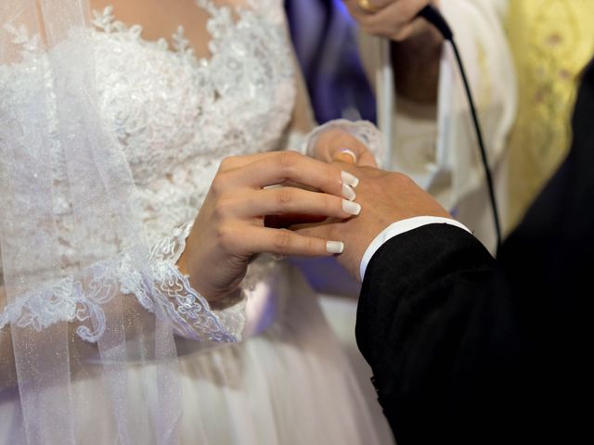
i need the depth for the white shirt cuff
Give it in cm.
76.4
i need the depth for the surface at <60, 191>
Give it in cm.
90.1
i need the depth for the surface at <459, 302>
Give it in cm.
68.4
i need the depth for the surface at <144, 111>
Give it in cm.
91.7
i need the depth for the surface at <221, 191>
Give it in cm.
80.6
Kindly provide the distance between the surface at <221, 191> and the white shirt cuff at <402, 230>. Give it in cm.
14.6
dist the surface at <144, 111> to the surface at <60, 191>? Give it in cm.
10.1
